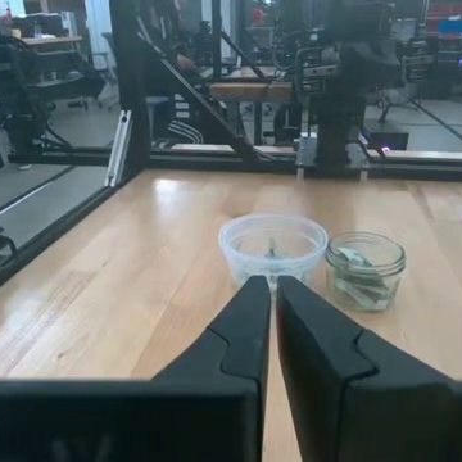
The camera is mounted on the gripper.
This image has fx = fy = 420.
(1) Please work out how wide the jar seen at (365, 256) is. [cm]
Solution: The jar seen at (365, 256) measures 6.4 cm across.
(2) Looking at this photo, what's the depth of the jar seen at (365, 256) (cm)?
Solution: The photo places the jar seen at (365, 256) at a depth of 39.3 cm.
